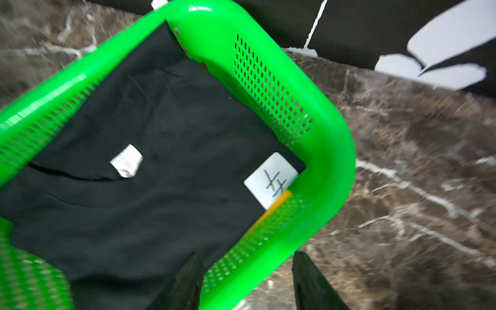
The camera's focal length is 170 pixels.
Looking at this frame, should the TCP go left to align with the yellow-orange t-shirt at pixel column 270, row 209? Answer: no
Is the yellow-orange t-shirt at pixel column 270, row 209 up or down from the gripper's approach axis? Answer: down
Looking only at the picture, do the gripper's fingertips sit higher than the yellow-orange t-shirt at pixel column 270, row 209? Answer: no
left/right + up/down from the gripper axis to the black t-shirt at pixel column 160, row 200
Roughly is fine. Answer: left: 92 mm, then down: 33 mm
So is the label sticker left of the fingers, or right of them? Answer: right
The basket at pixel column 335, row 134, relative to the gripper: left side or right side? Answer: right
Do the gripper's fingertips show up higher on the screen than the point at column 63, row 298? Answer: yes
